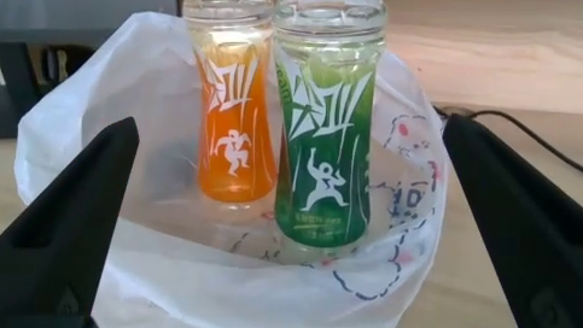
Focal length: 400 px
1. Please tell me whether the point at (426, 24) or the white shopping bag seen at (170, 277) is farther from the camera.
the point at (426, 24)
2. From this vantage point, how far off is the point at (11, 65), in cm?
52.1 cm
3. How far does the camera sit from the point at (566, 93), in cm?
53.7 cm
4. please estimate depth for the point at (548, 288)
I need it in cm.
8.2 cm
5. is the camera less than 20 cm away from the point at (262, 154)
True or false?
false
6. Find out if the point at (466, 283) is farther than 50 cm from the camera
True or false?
false
